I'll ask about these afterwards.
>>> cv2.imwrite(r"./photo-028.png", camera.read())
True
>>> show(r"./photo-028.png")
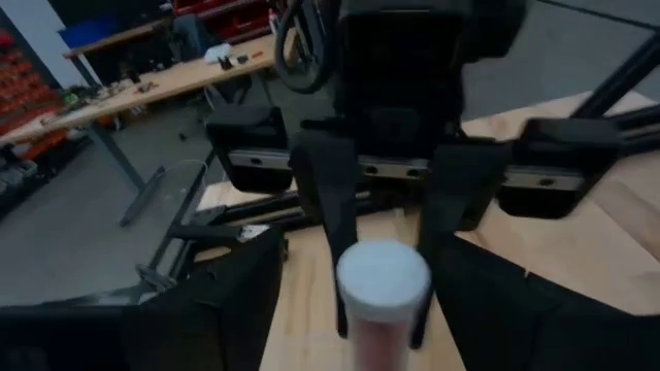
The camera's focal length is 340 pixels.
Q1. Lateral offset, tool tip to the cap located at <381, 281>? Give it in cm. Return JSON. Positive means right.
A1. {"right_cm": 0.5}

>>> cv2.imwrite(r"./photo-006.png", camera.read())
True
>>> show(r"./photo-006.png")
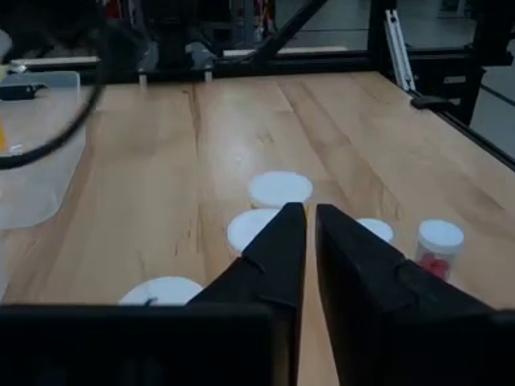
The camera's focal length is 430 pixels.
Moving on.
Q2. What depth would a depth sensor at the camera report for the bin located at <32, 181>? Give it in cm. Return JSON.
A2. {"answer_cm": 41.7}

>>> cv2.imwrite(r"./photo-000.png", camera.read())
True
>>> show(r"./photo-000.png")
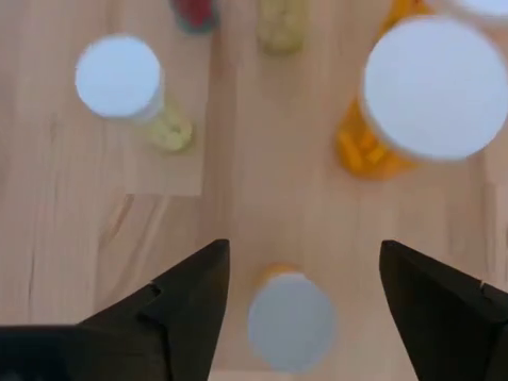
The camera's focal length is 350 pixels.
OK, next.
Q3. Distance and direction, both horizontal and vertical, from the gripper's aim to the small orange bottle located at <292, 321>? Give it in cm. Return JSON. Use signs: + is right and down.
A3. {"right_cm": -0.6, "down_cm": 1.6}

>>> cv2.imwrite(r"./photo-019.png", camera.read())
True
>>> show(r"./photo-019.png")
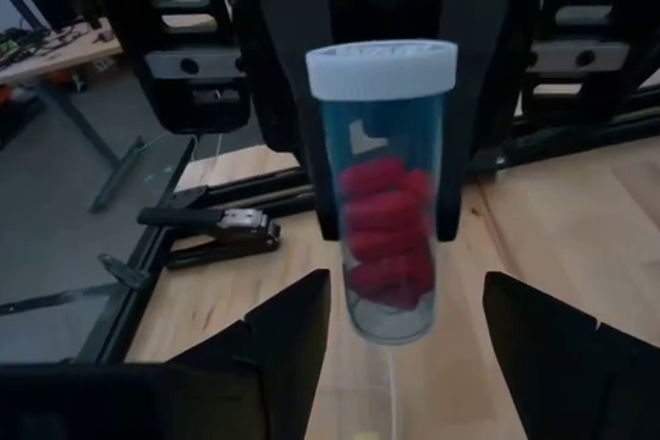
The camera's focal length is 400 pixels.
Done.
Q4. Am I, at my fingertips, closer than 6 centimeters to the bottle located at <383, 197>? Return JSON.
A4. {"answer": true}

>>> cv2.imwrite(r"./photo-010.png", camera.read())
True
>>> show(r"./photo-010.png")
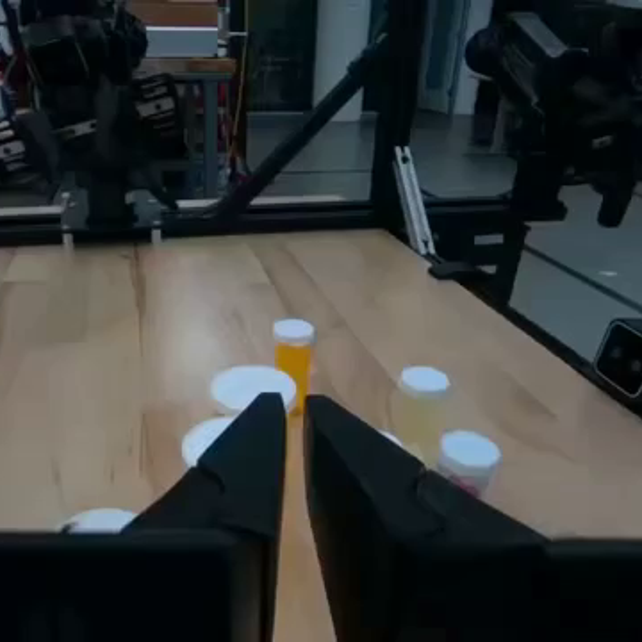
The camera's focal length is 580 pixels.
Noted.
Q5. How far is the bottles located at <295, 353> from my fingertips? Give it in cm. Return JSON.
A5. {"answer_cm": 25.6}

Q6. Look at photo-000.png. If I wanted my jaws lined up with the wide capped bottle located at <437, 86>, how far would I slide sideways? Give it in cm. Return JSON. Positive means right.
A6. {"right_cm": 3.8}

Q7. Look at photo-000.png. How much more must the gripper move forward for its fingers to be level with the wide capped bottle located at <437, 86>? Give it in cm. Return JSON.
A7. {"answer_cm": 1.4}

